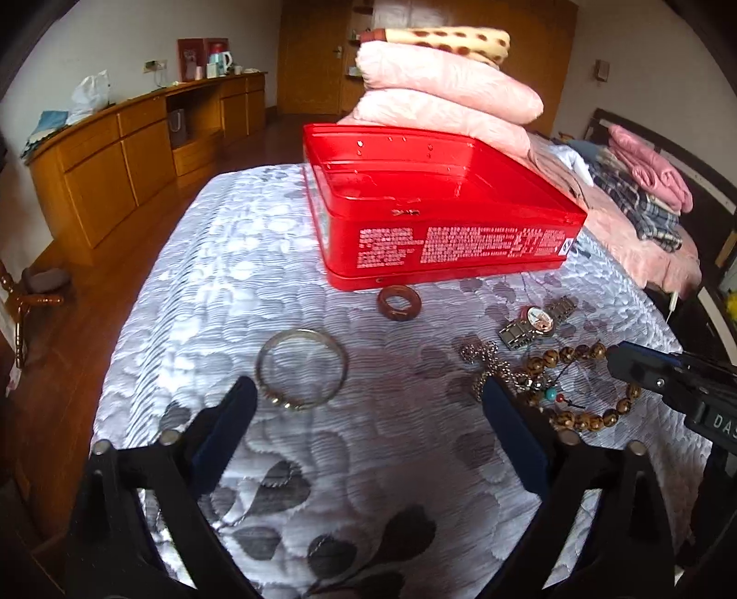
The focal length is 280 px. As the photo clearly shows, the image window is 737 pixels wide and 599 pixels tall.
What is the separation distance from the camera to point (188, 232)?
0.751 ft

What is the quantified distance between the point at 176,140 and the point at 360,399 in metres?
1.96

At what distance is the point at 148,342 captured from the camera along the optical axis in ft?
0.47

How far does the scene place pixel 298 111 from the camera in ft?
10.60

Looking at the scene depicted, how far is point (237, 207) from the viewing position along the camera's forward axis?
264mm

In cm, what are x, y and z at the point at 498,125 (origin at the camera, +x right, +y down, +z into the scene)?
(44.9, -62.3, 77.8)

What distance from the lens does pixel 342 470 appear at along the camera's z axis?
0.12 m

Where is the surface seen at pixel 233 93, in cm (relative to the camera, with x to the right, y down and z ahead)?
(-109.5, -167.2, 160.1)

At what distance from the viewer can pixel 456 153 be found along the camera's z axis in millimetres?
368

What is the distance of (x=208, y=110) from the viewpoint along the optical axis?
151.1 cm

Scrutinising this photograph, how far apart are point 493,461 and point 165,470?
143 millimetres

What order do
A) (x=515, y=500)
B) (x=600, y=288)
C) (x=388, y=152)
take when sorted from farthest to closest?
(x=388, y=152) > (x=600, y=288) > (x=515, y=500)

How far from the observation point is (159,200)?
48.86 inches

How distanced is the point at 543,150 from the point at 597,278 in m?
0.92

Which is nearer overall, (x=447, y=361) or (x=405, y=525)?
(x=405, y=525)

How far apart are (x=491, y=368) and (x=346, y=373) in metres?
0.09

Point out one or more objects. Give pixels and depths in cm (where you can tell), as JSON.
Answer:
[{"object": "open tin", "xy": [437, 207], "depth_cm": 16.3}, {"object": "silver ball chain", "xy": [488, 368]}, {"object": "watch", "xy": [536, 320], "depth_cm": 18.7}, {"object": "brown wooden ring", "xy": [398, 302]}]

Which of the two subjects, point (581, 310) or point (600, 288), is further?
point (600, 288)
